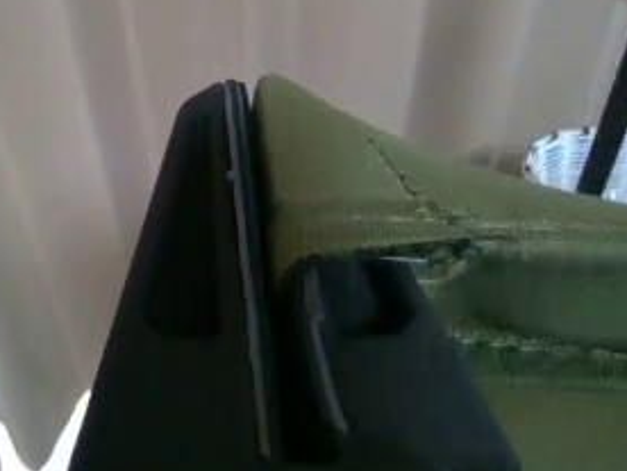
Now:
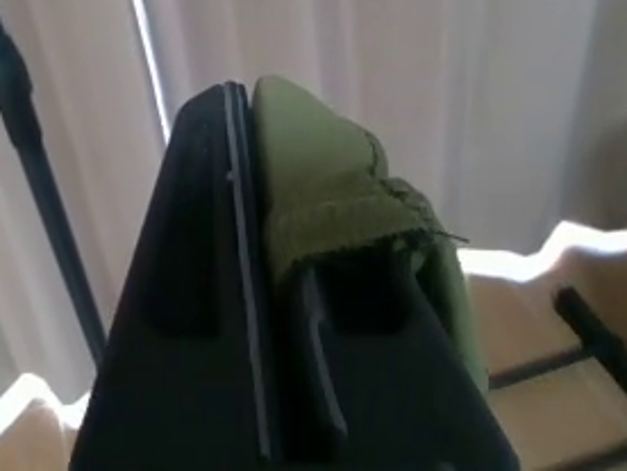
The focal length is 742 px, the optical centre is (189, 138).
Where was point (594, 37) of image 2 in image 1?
[421, 82]
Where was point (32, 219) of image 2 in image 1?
out of view
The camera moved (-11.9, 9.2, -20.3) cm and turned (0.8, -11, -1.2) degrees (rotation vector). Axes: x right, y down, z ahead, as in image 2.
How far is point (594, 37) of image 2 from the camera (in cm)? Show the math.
Match in image 1: (421, 82)
Lens distortion: small
Corrected for the turn = (421, 82) rotated by (-0.8, 11, 1.2) degrees = (590, 95)
Parallax in y = 95 - 37 = 58 px
Pixels from centre = 95 - 138 = -43 px
Depth = (focal length × move down - pixels from centre × move ahead) / parallax = (742 × 9.2 - (-43) × (-20.3)) / 58 = (6826.4 - 872.9) / 58 = 5953.5 / 58 = 102.6 cm
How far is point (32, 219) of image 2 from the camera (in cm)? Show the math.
Match in image 1: out of view, so can't triangulate
Depth by eye ≈ 98.6 cm
